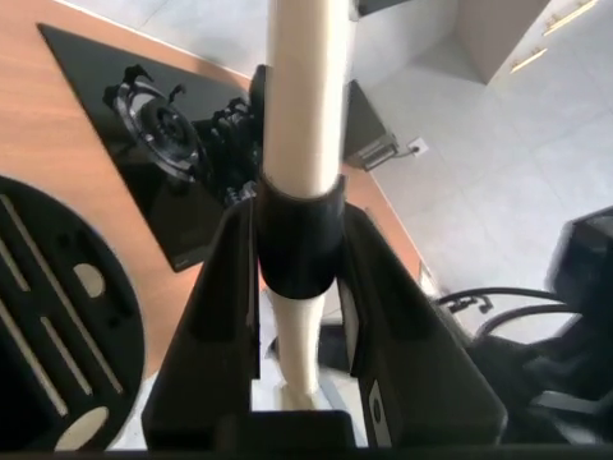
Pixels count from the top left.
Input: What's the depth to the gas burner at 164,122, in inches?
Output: 24.4 in, roughly.
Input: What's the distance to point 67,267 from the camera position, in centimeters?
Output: That's 18.4 cm.
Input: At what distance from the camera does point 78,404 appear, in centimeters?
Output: I'd estimate 15.9 cm.
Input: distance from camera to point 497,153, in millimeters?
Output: Point 497,153 sits about 1784 mm away.
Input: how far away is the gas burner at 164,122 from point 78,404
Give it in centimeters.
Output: That's roughly 53.4 cm.
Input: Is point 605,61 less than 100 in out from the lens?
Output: yes
